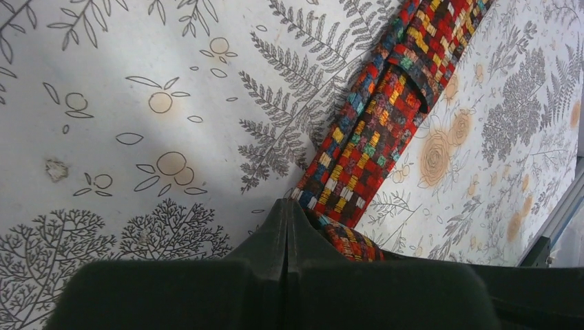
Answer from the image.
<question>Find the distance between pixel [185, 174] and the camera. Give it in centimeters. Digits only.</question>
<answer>12.3</answer>
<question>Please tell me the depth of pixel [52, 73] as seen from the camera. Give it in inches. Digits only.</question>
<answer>3.7</answer>
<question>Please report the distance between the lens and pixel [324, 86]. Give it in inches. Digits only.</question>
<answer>6.2</answer>
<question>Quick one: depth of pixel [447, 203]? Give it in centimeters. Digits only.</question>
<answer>25.4</answer>
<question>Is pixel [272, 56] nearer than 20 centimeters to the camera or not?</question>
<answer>Yes</answer>
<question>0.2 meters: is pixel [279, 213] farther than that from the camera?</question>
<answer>No</answer>
